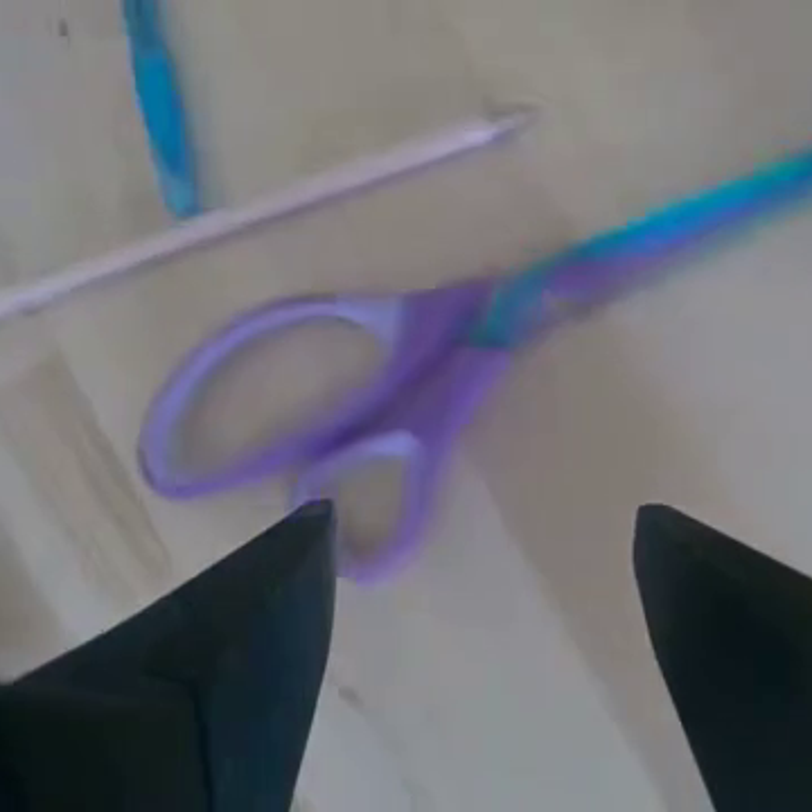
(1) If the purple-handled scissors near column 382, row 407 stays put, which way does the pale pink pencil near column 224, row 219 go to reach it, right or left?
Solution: right
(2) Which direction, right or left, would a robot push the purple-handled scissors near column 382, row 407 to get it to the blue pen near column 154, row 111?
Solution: left
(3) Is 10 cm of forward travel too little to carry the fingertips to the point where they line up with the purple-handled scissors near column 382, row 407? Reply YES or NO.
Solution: NO.
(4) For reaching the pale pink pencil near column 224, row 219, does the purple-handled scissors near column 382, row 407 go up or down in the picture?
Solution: up
